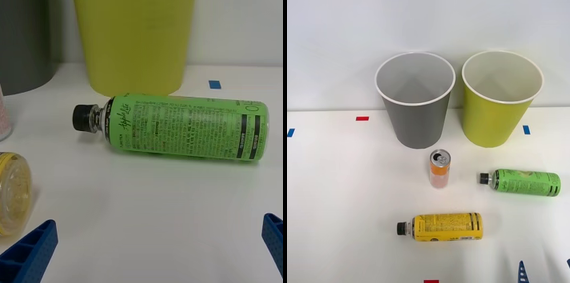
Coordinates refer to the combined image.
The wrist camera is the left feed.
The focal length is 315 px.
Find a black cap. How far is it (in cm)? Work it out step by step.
Position in the image: (83, 118)
Opposite edges: (84, 105), (84, 131)
Size in the image = 131 - 105 = 26 px
Actual size ≈ 2.8 cm
Depth = focal length · actual size / size in the image = 315 · 2.8 / 26 = 33.9 cm
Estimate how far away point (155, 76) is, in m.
0.468
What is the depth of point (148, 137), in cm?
31.9
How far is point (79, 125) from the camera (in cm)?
34.6
